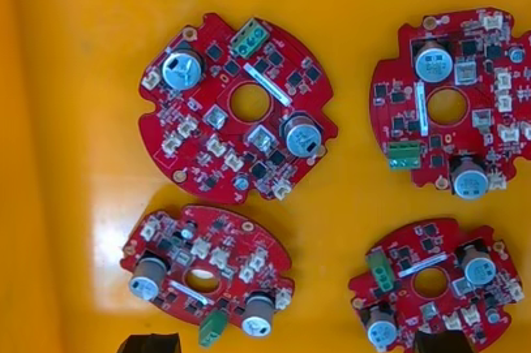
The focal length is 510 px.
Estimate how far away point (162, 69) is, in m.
0.220
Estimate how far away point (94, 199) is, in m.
0.271
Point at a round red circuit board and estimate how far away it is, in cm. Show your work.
Position in the image: (436, 274)
Endpoints: (352, 300), (518, 275)
Span in the image = √((518 − 352)² + (300 − 275)²) = 168 px
True span ≈ 9.3 cm
Depth = focal length × true span ÷ span in the image = 510 × 9.3 ÷ 168 = 28.2 cm
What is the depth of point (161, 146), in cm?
24.5
